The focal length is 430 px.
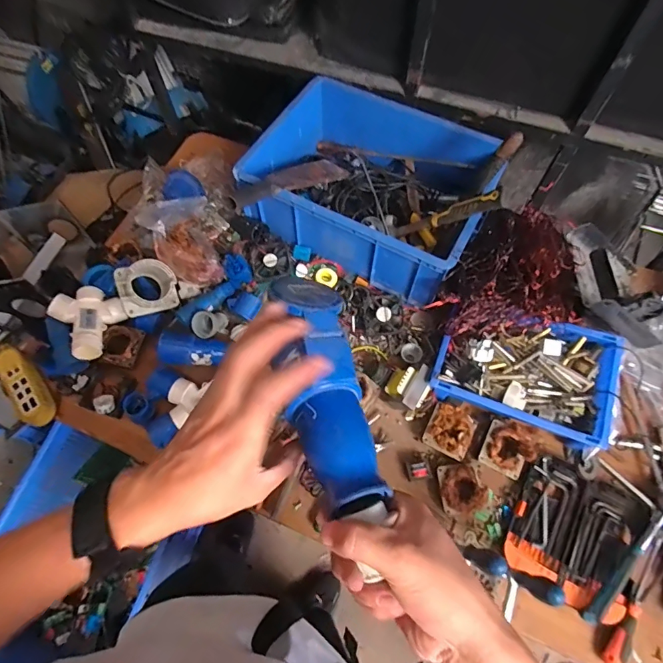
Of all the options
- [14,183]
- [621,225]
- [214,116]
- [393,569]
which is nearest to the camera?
[393,569]

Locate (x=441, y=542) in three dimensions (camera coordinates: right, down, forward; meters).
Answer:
(0.068, 0.132, 0.266)

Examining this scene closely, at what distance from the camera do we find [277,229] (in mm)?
955

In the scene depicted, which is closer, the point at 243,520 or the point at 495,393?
the point at 495,393

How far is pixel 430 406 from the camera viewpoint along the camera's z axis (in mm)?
802

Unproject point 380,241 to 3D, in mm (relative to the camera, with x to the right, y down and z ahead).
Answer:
(92, -170, 803)

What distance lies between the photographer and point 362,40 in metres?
0.980

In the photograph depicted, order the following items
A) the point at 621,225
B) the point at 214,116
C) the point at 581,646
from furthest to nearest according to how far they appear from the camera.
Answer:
1. the point at 214,116
2. the point at 621,225
3. the point at 581,646

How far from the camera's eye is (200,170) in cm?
109.2

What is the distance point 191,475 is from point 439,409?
58.9 cm

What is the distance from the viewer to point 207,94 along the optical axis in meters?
1.751

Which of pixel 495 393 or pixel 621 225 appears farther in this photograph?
pixel 621 225

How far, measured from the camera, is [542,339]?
801mm

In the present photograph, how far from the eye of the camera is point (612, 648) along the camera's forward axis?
67.4 cm

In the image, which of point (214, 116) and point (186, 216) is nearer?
point (186, 216)

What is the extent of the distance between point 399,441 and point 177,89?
1554 mm

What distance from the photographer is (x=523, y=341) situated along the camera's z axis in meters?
0.809

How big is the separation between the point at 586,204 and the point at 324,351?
1300 mm

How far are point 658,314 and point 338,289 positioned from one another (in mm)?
634

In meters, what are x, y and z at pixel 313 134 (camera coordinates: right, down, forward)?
(-0.044, -0.495, 1.070)

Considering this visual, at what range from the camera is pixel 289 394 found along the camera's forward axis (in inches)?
10.85

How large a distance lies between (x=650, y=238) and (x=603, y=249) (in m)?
1.409

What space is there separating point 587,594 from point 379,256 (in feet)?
2.230
